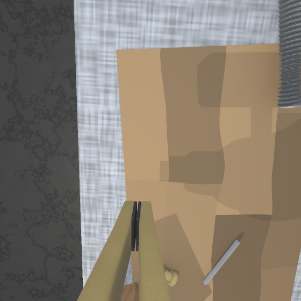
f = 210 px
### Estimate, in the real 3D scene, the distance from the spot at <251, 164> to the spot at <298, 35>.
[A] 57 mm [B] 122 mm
B

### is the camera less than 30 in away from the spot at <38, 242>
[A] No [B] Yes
A

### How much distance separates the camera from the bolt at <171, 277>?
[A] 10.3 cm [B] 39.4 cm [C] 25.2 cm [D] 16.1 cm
C

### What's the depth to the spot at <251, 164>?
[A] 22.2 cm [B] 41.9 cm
A

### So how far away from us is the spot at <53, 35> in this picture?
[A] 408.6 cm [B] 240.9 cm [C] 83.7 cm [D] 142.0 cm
C

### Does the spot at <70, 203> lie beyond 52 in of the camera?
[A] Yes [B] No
B

